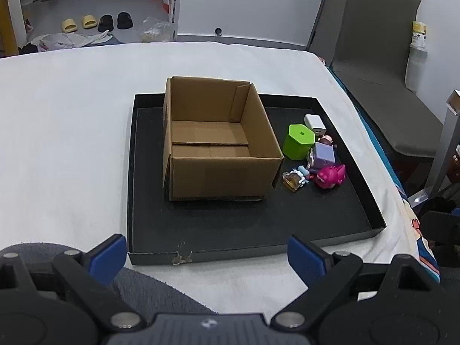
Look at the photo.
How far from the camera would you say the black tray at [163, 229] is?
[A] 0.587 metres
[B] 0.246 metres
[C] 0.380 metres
[C] 0.380 metres
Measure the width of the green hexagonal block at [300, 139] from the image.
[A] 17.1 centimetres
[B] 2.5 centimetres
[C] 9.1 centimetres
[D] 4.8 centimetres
[D] 4.8 centimetres
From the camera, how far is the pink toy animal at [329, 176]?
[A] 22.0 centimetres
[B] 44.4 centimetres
[B] 44.4 centimetres
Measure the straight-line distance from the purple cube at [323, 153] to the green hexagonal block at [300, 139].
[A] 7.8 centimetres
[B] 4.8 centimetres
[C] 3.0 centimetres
[B] 4.8 centimetres
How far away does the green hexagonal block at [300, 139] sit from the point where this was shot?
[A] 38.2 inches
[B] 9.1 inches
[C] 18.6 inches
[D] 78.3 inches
[C] 18.6 inches
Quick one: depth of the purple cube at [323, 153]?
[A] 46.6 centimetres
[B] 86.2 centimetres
[A] 46.6 centimetres
